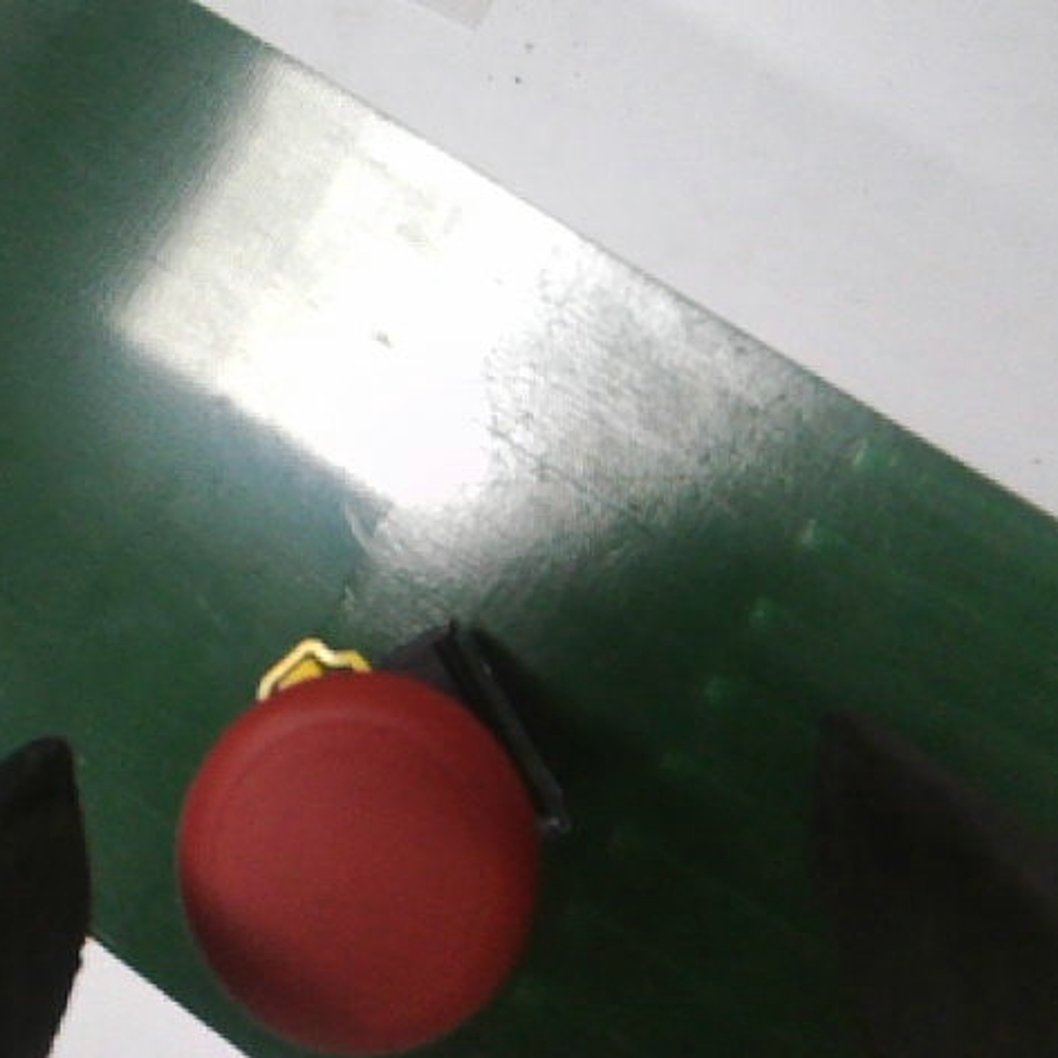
From this vantage point, how far off is the red button @ (362, 834)? Reply in plain English.
From where the picture was taken, the red button @ (362, 834) is about 10.3 cm away.
I'm about to grab the red button @ (362, 834). How wide is it? Reply in plain English.
For the red button @ (362, 834), the width is 3.4 cm.
